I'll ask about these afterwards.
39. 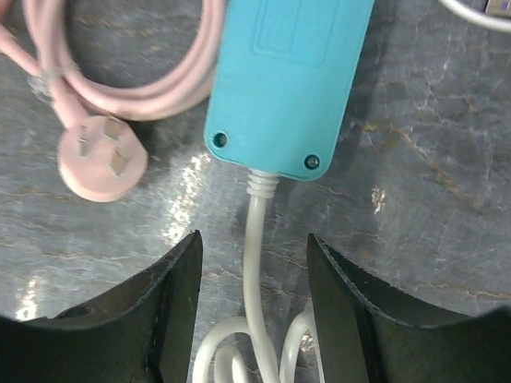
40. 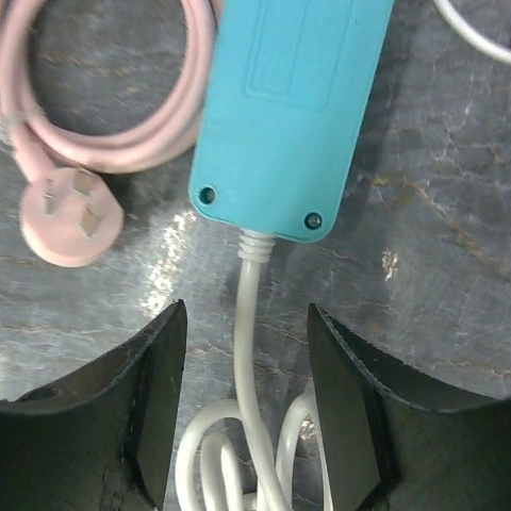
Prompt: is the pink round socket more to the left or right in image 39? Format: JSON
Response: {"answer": "left"}

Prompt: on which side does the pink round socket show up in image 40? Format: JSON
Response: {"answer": "left"}

